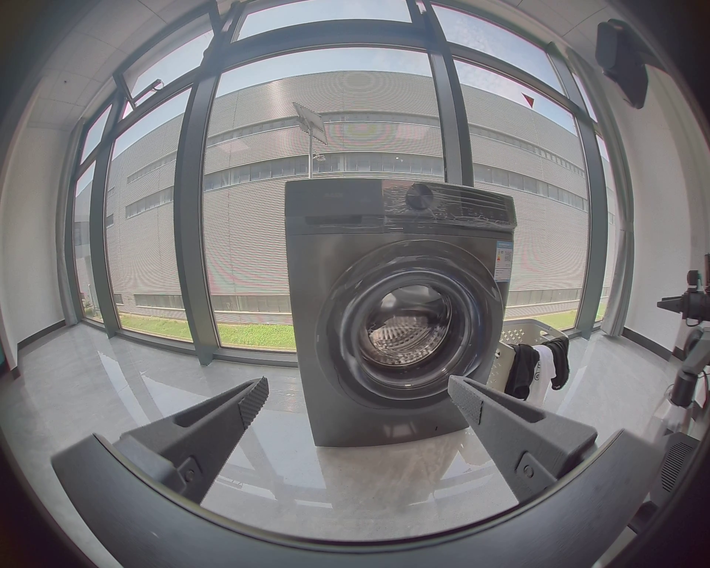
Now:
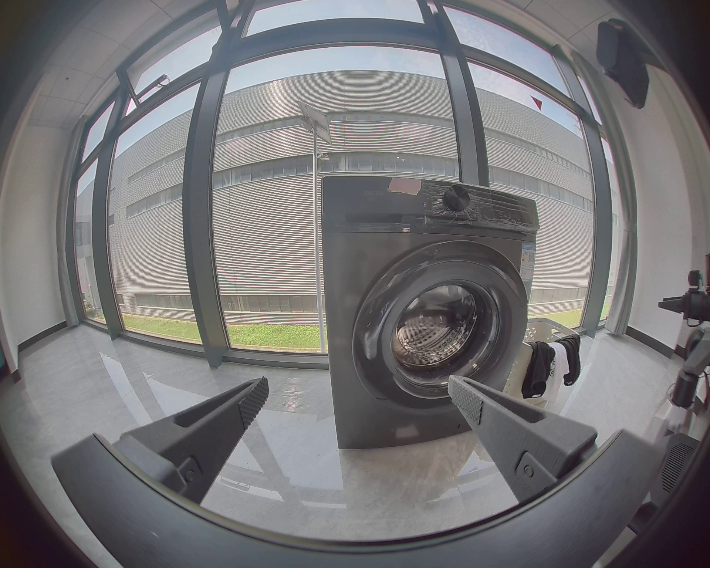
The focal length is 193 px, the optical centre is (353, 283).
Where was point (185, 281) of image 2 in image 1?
[178, 281]
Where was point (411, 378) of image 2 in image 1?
[380, 378]
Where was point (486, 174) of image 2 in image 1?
[470, 173]
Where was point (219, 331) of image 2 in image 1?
[209, 329]
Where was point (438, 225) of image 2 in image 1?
[400, 224]
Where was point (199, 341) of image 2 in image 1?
[190, 339]
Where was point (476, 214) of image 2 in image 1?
[441, 212]
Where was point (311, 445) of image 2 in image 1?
[290, 441]
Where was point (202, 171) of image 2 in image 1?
[192, 173]
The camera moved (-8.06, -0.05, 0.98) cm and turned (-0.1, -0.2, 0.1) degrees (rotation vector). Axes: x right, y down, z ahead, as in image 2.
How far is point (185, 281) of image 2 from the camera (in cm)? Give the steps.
Match in image 1: (178, 281)
Lens distortion: too large to triangulate
Estimated depth ≈ 100.9 cm
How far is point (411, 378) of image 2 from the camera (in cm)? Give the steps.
Match in image 1: (380, 378)
Lens distortion: too large to triangulate
Estimated depth ≈ 49.6 cm
